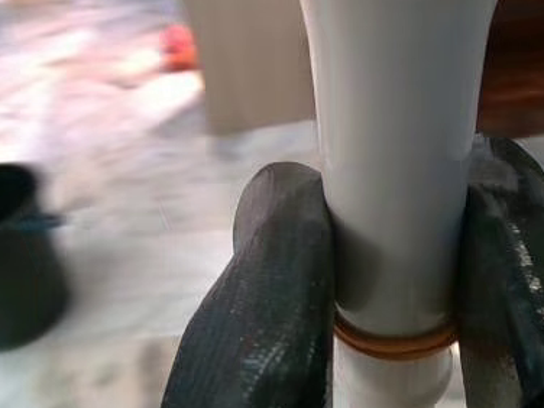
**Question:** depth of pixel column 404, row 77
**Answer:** 6.3 cm

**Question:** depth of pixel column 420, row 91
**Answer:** 6.4 cm

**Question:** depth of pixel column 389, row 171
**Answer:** 7.1 cm

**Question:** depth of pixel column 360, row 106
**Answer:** 6.7 cm

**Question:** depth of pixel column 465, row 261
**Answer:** 8.0 cm

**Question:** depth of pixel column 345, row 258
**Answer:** 8.4 cm

